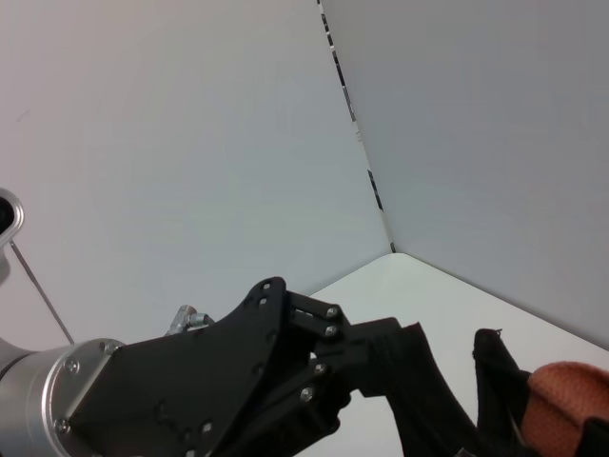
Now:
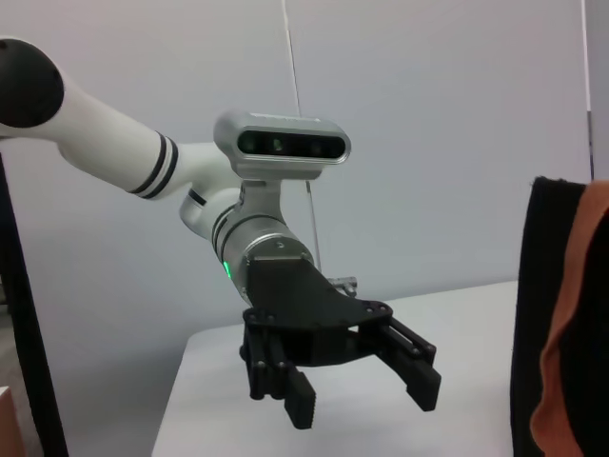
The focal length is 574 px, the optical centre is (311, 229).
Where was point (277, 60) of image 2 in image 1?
out of view
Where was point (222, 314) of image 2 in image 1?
out of view
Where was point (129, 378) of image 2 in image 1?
out of view
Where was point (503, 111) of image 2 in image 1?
[252, 111]
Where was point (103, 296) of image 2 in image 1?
out of view
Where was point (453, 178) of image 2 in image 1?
[217, 204]
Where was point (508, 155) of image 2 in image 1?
[272, 160]
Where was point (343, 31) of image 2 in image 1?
[3, 62]
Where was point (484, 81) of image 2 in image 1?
[219, 81]
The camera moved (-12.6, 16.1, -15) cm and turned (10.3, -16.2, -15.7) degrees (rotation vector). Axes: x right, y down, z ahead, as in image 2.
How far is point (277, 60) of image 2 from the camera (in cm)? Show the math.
In image 1: out of view, so can't triangulate
Estimated depth: about 76.4 cm
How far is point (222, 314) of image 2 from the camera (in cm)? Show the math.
In image 1: out of view, so can't triangulate
Estimated depth: about 83.0 cm
